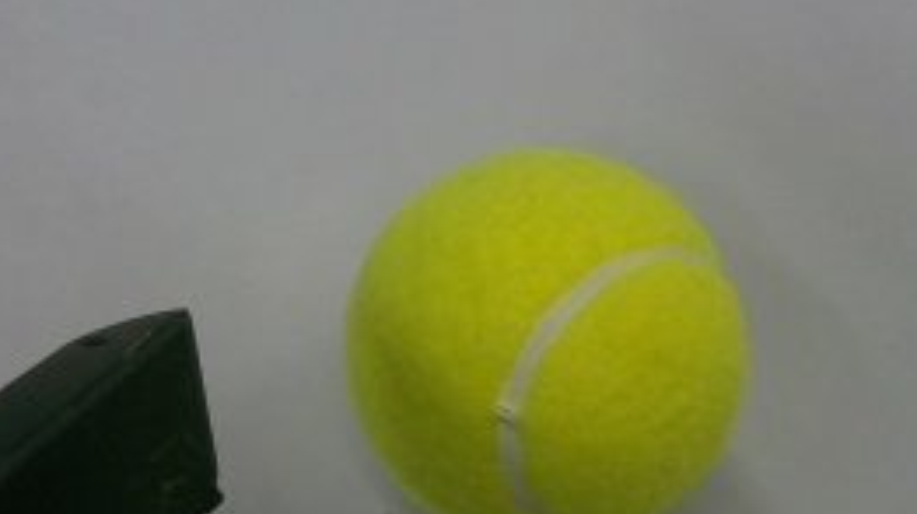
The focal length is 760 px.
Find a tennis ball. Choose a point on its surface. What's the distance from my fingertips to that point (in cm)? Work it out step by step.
Where the fingertips would meet: at (586, 407), depth ~ 11.2 cm
Tennis ball: at (547, 323), depth ~ 10.0 cm
Forward = object depth - fingertip depth = 10.0 - 11.2 = -1.2 cm
Right of the fingertips ~ -0.6 cm
Down from the fingertips ~ -1.2 cm
Straight-line distance = sqrt(forward**2 + right**2 + down**2) = sqrt((-1.2)**2 + (-0.6)**2 + (-1.2)**2) = 1.8 cm
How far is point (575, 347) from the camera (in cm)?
10.0
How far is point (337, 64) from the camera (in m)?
0.184
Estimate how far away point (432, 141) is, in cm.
17.8
